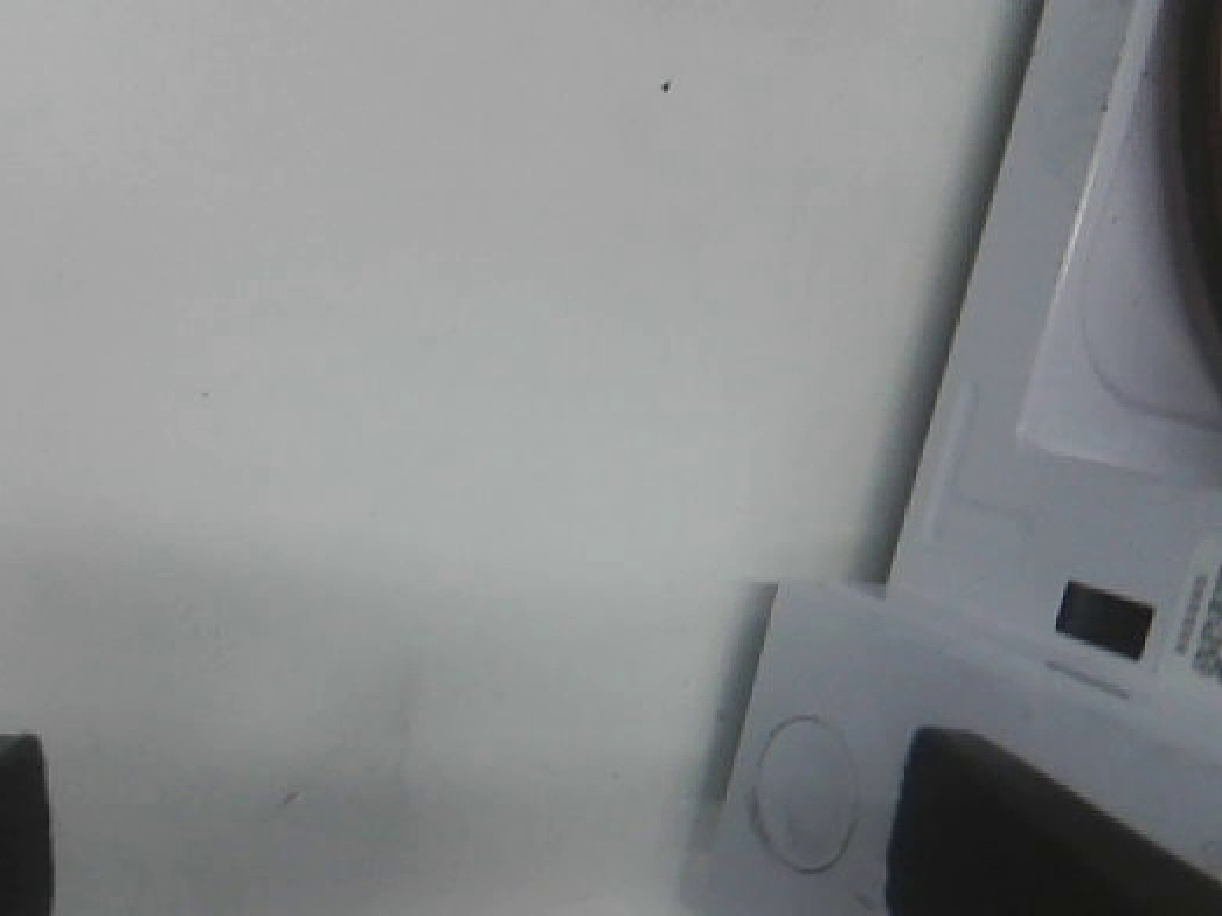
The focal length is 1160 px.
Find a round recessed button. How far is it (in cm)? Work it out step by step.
Location: (804, 783)
Endpoints: (804, 718), (804, 870)
Span in the image = 870 - 718 = 152 px
Physical span ≈ 3.6 cm
Depth = focal length · physical span / span in the image = 1160 · 3.6 / 152 = 27.5 cm
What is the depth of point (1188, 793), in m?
0.198
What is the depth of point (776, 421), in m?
0.316
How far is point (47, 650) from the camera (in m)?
0.261
